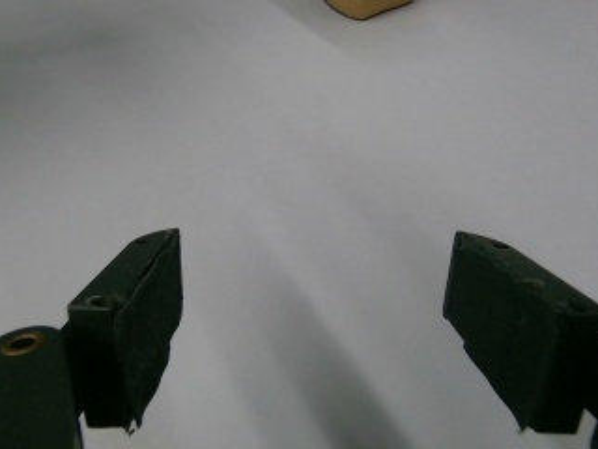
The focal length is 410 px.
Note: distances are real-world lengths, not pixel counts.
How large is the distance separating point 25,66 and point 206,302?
0.856 ft

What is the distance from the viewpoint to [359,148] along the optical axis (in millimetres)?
213

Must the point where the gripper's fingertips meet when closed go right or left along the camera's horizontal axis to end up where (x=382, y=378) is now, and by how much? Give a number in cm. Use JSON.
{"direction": "right", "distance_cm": 2.8}

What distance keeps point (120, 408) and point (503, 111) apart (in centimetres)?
22.1

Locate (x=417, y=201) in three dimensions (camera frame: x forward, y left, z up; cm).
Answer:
(19.1, -5.4, 1.1)

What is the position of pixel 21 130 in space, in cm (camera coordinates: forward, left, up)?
(25.3, 18.1, 6.2)

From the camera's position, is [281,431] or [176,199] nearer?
[281,431]

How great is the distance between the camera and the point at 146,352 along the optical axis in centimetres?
7.9

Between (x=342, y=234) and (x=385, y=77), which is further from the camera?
(x=385, y=77)

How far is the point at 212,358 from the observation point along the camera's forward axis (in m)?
0.158

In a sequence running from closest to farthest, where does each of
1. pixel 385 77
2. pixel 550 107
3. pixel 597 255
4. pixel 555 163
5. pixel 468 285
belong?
pixel 468 285, pixel 597 255, pixel 555 163, pixel 550 107, pixel 385 77

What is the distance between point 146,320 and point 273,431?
3.33 inches

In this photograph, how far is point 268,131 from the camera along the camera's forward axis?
0.227 meters

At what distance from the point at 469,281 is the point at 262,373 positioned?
0.090 meters

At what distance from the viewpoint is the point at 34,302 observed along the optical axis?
0.589 ft

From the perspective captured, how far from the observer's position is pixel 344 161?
209 mm

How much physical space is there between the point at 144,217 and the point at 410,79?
0.168 m

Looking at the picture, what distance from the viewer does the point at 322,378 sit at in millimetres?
150

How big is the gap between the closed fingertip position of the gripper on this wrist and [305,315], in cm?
6.0

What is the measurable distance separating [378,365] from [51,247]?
6.52 inches

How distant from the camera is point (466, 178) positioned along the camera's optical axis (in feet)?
0.640

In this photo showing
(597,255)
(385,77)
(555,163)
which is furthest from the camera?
(385,77)

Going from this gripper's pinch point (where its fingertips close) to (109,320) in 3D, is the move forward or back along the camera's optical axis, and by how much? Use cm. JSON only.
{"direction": "back", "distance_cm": 4.6}

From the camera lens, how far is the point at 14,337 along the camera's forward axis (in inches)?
2.61

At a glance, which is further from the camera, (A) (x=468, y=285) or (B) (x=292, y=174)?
(B) (x=292, y=174)

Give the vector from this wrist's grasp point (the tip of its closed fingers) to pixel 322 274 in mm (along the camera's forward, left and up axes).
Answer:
(62, -8, -15)

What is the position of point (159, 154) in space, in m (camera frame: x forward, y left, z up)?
(0.227, 0.080, 0.040)
